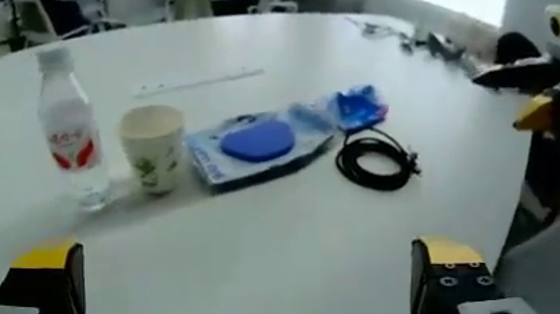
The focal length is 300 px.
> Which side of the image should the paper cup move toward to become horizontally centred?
right
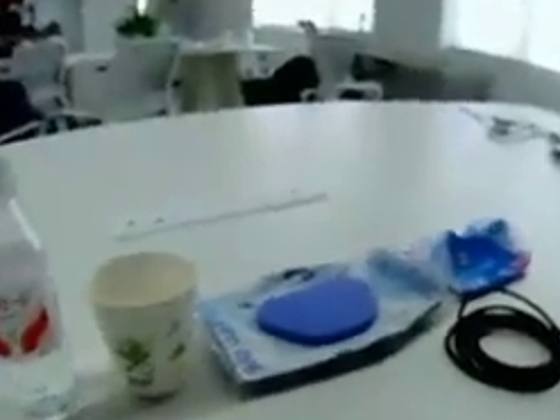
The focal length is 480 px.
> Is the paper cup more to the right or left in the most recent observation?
left
